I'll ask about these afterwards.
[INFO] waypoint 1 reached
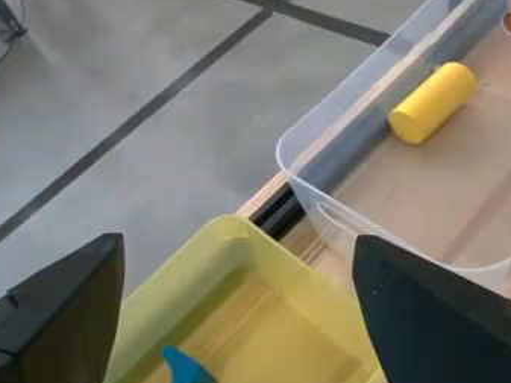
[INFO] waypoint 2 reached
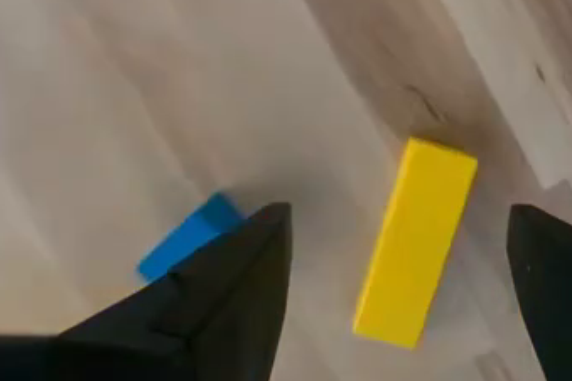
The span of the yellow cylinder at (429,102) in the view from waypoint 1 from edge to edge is 0.031 metres.
